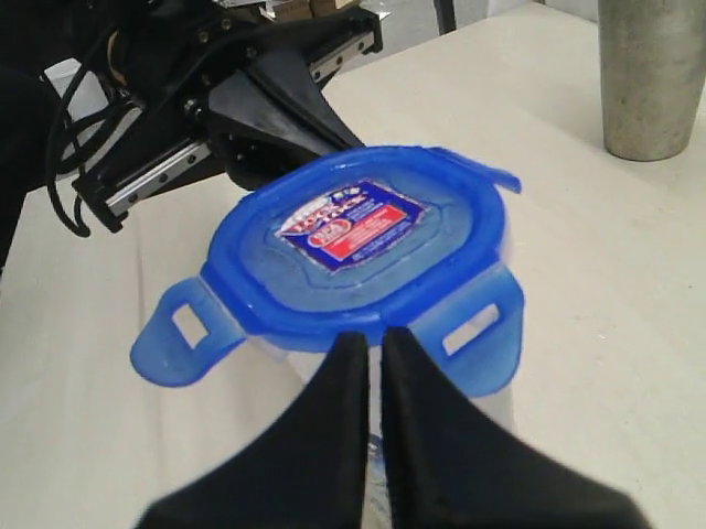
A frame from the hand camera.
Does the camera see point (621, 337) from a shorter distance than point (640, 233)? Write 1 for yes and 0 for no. 1
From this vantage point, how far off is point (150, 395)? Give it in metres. 0.363
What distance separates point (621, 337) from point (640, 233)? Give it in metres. 0.097
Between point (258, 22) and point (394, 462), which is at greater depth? point (258, 22)
